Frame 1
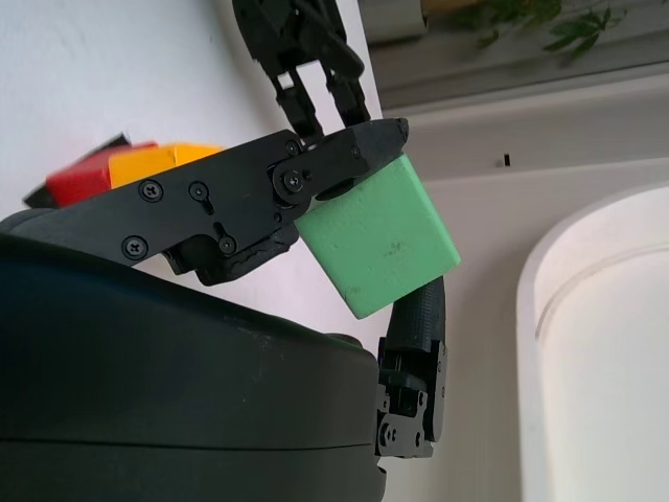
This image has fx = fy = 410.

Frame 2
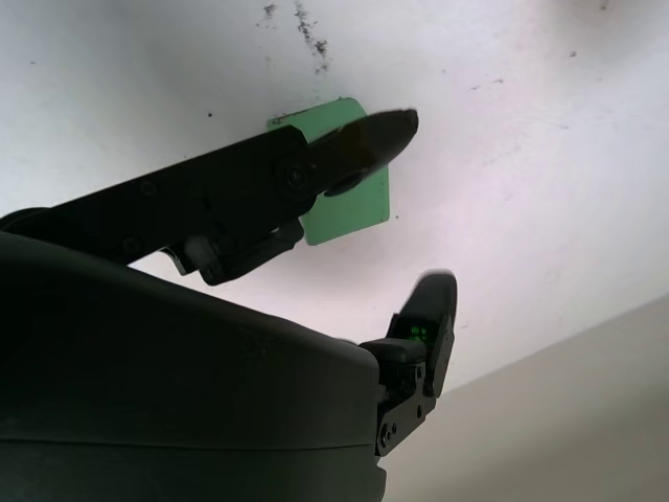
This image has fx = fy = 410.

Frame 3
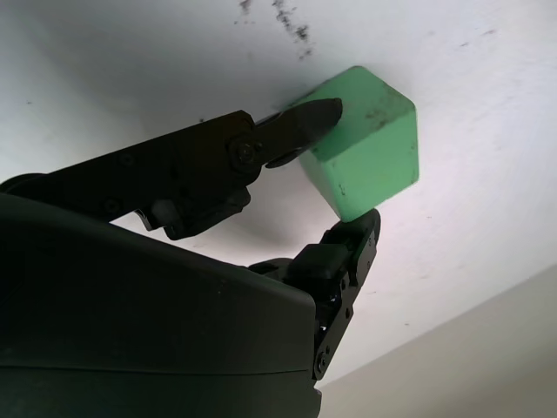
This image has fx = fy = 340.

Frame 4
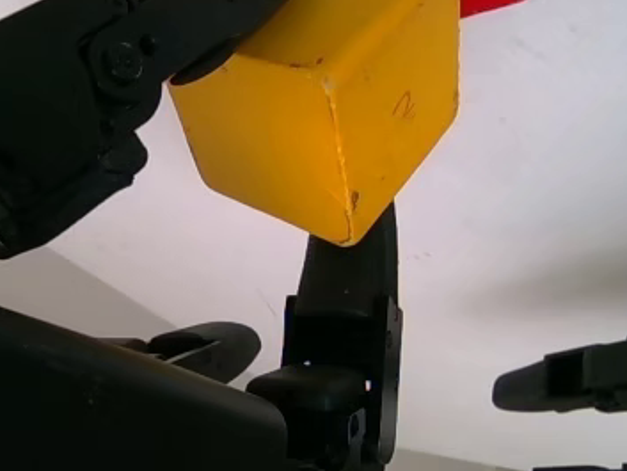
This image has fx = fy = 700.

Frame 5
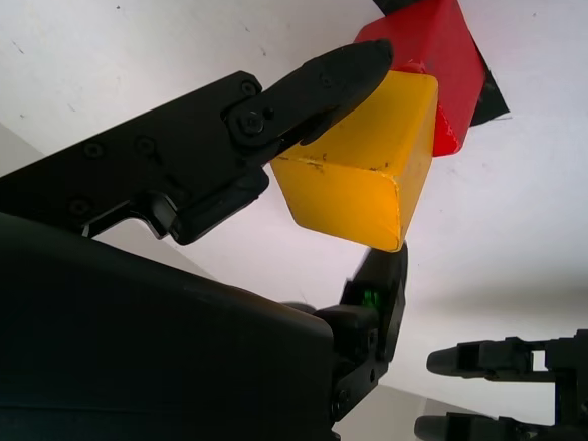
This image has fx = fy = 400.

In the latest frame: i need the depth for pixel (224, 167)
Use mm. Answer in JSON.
{"value_mm": 88}
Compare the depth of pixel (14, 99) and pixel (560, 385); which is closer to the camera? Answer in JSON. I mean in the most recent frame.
{"value": "pixel (560, 385)"}
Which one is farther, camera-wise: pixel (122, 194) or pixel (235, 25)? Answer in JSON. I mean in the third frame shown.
{"value": "pixel (235, 25)"}
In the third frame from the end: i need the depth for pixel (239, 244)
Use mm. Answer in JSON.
{"value_mm": 251}
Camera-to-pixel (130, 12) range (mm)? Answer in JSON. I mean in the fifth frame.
{"value_mm": 250}
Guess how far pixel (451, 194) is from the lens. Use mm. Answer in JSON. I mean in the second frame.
{"value_mm": 305}
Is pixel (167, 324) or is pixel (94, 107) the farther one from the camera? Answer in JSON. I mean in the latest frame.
{"value": "pixel (94, 107)"}
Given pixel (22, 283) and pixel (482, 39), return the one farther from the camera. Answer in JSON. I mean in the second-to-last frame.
{"value": "pixel (22, 283)"}
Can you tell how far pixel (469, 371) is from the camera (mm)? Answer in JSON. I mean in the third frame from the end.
{"value_mm": 602}
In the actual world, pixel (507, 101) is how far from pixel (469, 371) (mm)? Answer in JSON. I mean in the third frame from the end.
{"value_mm": 541}
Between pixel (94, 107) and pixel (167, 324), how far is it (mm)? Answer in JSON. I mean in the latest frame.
{"value_mm": 377}
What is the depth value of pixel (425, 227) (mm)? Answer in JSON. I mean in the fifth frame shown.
{"value_mm": 298}
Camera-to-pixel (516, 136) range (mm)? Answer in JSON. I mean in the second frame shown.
{"value_mm": 284}
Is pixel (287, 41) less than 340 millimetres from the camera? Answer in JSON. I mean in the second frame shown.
{"value": true}
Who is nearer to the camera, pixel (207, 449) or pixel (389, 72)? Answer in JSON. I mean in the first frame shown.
{"value": "pixel (207, 449)"}
